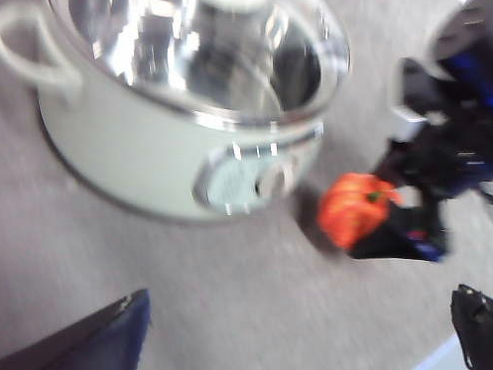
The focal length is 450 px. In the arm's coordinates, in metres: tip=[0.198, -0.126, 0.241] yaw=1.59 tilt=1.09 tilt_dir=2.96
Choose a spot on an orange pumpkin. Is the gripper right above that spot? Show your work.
Orange pumpkin: at (353, 207)
Going straight down, the gripper lands: below the image
Error right in the image ≈ 0.107 m
Error up in the image ≈ 0.189 m
Image right, in the arm's axes = (cos(yaw), sin(yaw)) = (cos(1.59), sin(1.59)) = (-0.019, 1.000)
Image up, in the arm's axes = (-sin(yaw), cos(yaw)) = (-1.000, -0.019)
Move = error right · image right + error up · image up = 0.107 · (-0.019, 1.000) + 0.189 · (-1.000, -0.019) = (-0.191, 0.103) m
New position = tip + move = (0.198, -0.126) + (-0.191, 0.103) = (0.007, -0.023) m
Distance to move = √((-0.191)² + 0.103²) = 0.217 m
Lined up (within 0.02 m)? 0.217 ≥ 0.02, so no
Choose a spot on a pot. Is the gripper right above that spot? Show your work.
Pot: at (186, 85)
Going straight down, the gripper lands: below the image
Error right in the image ≈ -0.056 m
Error up in the image ≈ 0.351 m
Image right, in the arm's axes = (cos(yaw), sin(yaw)) = (cos(1.59), sin(1.59)) = (-0.019, 1.000)
Image up, in the arm's axes = (-sin(yaw), cos(yaw)) = (-1.000, -0.019)
Move = error right · image right + error up · image up = -0.056 · (-0.019, 1.000) + 0.351 · (-1.000, -0.019) = (-0.350, -0.063) m
New position = tip + move = (0.198, -0.126) + (-0.350, -0.063) = (-0.152, -0.189) m
Distance to move = √((-0.350)² + (-0.063)²) = 0.356 m
Lined up (within 0.02 m)? 0.356 ≥ 0.02, so no
